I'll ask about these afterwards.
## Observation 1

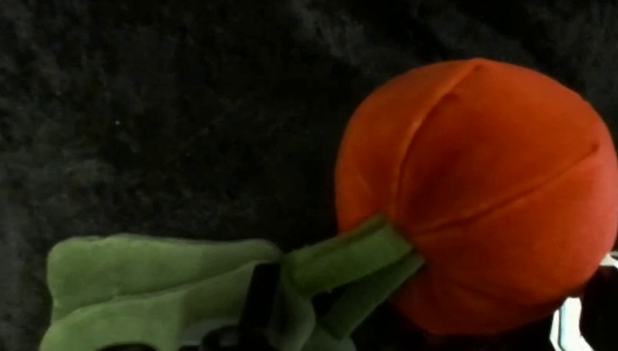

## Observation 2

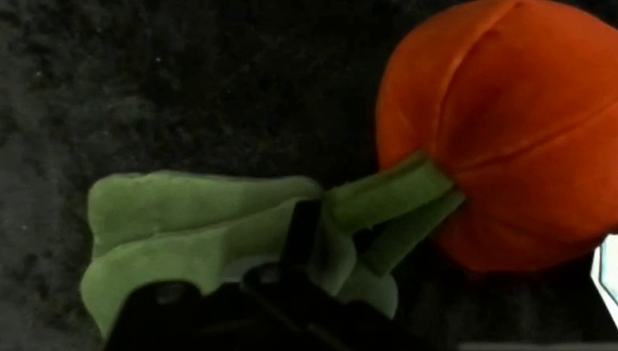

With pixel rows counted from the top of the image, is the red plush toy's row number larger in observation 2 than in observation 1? no
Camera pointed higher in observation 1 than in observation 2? yes
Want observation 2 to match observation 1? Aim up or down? up
